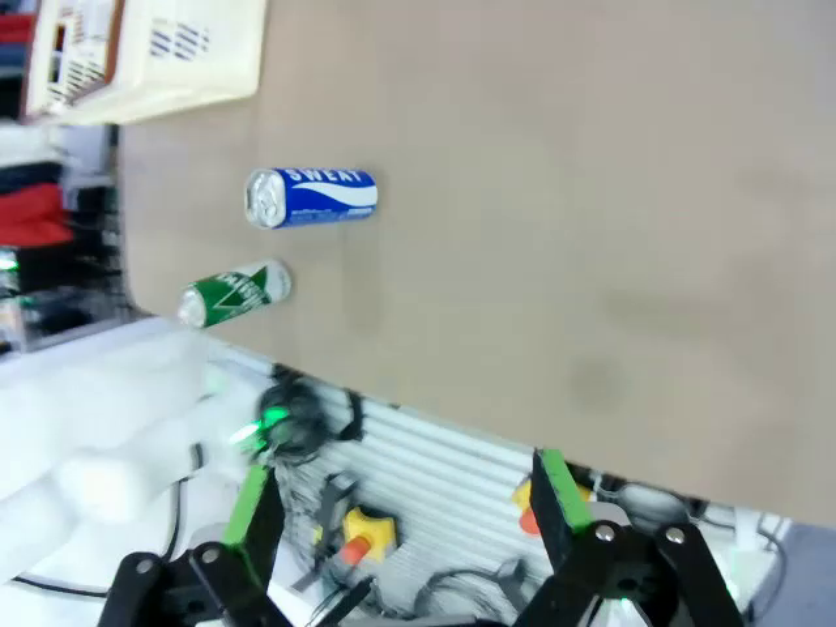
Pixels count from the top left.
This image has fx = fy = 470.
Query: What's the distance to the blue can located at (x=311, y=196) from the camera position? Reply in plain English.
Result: 0.381 m, roughly.
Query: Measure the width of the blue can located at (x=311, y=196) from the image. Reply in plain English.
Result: I'd put it at 0.050 m.
